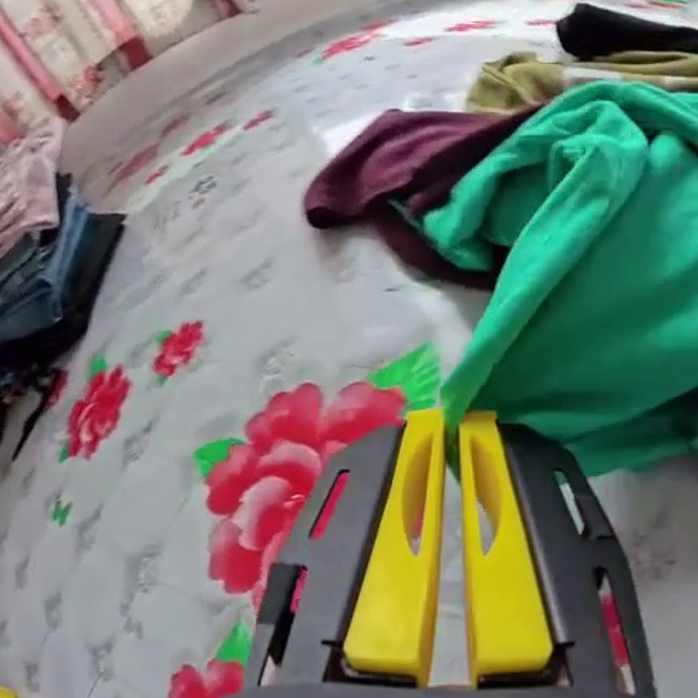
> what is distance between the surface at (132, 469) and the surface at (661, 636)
588 mm
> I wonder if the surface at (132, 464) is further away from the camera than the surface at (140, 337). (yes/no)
no
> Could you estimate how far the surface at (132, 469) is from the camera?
477 mm
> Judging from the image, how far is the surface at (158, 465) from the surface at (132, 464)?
57 mm
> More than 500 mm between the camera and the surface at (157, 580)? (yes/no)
no
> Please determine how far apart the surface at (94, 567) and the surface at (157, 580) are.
135 mm
